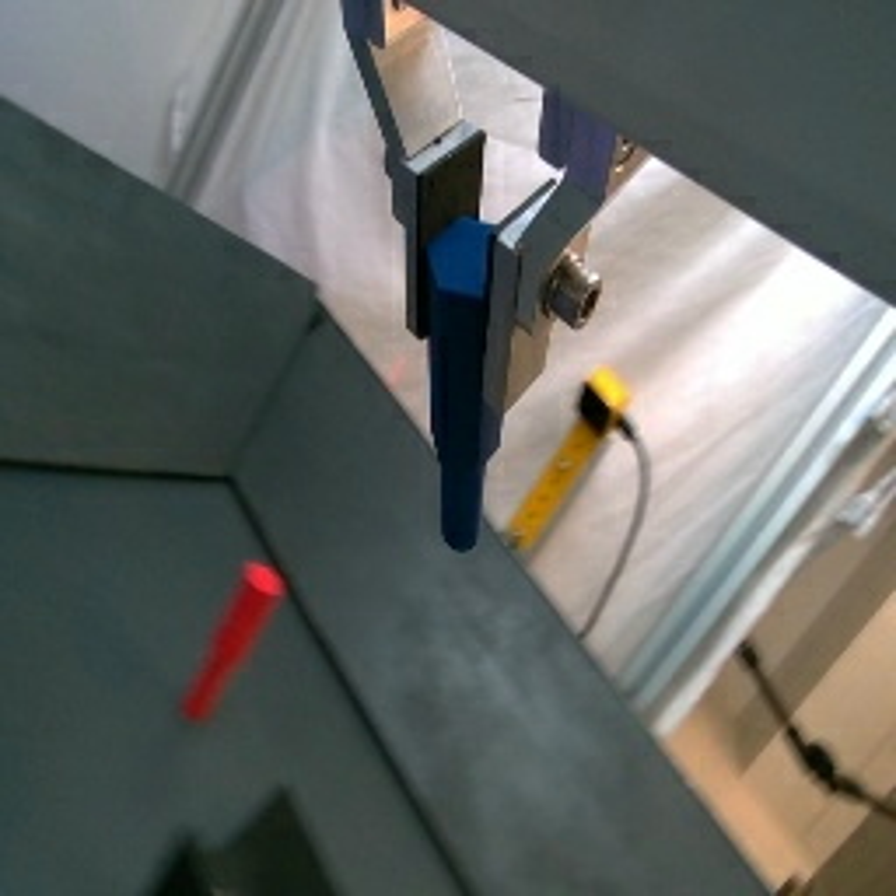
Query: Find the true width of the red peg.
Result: 2.5 cm
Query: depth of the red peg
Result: 35.5 cm
